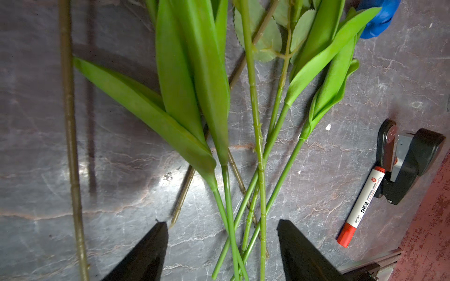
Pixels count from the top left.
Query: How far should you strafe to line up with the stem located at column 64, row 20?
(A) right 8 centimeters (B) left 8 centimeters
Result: (B)
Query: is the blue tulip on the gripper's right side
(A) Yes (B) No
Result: (A)
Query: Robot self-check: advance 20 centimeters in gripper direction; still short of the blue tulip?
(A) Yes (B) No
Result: (B)
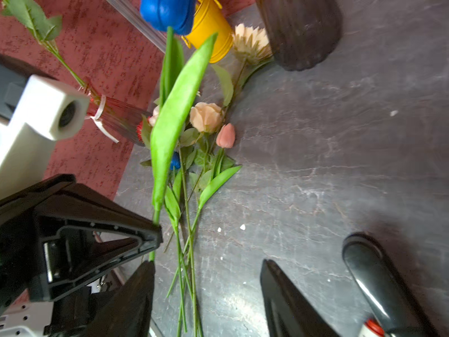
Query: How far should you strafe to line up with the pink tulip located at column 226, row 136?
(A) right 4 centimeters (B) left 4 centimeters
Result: (A)
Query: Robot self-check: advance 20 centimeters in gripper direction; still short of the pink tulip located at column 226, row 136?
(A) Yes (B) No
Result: (A)
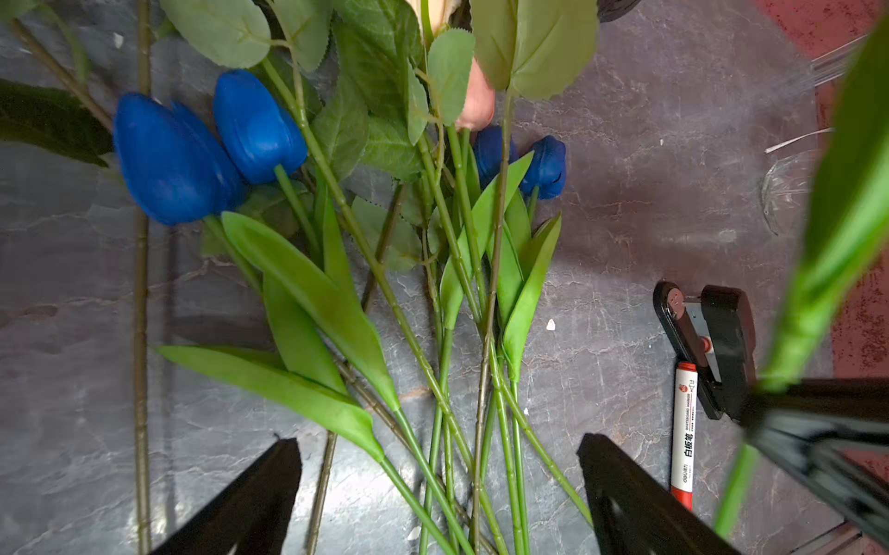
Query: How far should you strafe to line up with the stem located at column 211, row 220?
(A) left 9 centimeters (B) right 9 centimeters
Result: (A)
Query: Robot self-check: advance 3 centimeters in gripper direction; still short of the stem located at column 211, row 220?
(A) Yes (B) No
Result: (A)
